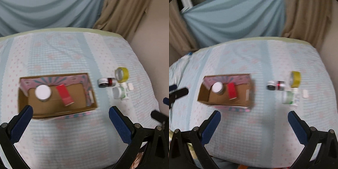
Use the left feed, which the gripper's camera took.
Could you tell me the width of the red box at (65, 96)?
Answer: My estimate is 4.7 cm.
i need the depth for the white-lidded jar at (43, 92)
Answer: It's about 39.6 cm away.
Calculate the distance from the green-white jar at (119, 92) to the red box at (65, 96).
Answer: About 30.1 cm.
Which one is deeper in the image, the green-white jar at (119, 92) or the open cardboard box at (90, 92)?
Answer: The green-white jar.
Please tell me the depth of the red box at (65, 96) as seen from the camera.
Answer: It's about 41.8 cm away.
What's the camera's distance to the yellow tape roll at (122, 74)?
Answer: Close to 49.9 cm.
